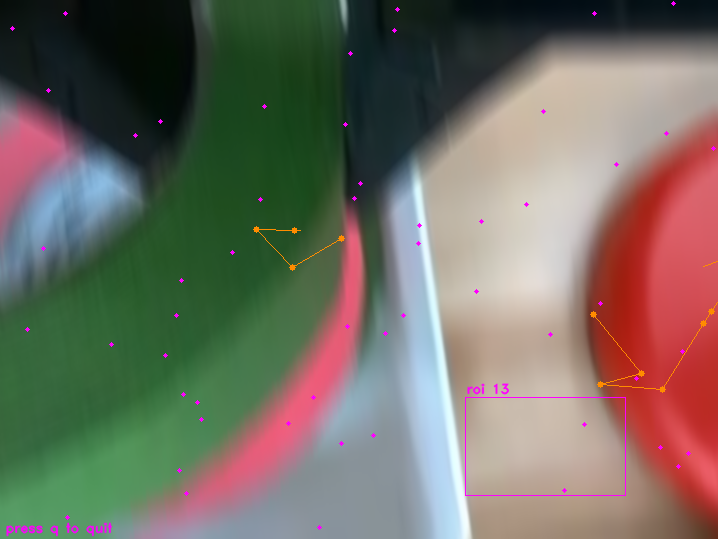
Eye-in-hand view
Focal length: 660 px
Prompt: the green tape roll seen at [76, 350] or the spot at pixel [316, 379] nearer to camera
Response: The green tape roll seen at [76, 350]

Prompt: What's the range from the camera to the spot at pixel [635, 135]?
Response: Around 243 millimetres

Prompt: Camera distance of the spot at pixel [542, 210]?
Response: Around 234 millimetres

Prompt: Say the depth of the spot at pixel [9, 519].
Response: Around 63 millimetres

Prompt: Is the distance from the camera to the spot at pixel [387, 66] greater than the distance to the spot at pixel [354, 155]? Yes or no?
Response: No

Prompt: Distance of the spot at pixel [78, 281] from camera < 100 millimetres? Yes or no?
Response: Yes

